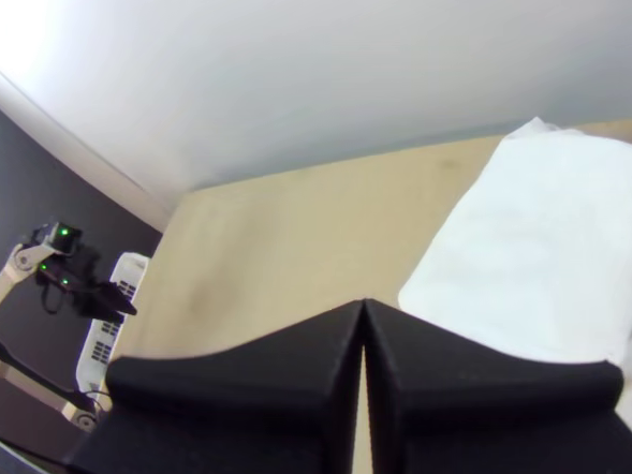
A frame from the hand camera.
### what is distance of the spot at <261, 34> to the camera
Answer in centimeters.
The depth is 47.8 centimeters.

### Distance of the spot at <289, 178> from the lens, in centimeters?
I'd estimate 68.6 centimeters.

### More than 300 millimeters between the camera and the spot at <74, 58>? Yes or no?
Yes

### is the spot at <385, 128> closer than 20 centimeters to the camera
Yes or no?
No

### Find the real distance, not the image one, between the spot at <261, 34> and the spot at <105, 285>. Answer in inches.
Close to 20.2 inches.

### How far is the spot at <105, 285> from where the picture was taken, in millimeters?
About 608 millimeters from the camera.

